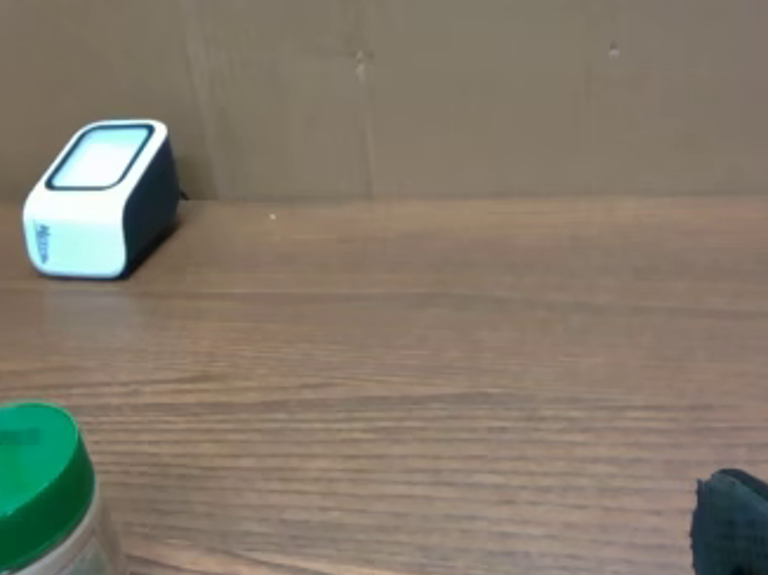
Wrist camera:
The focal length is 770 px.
- How far off is the jar seen at (x=31, y=569) from the hand's fingertips? Roughly is fine. Reply in plain English.
- 8 inches.
